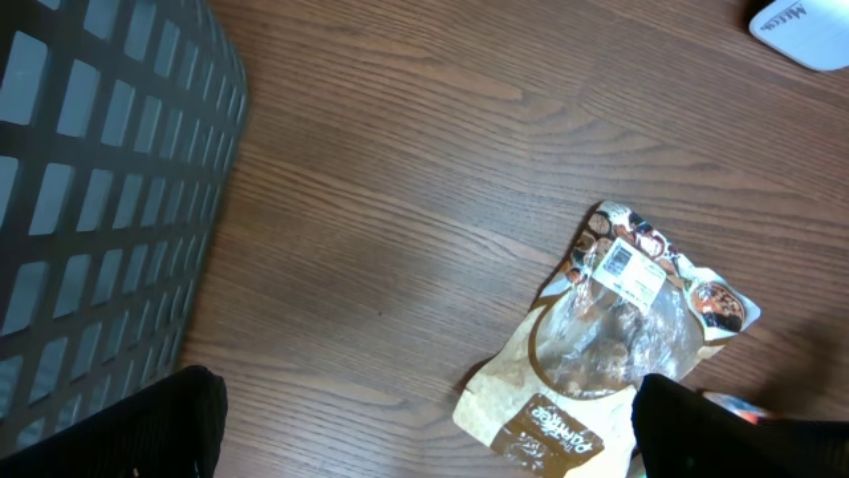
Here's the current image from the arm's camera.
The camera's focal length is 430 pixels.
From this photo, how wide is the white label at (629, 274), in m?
0.049 meters or so.
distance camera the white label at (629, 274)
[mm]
Its depth is about 346 millimeters.
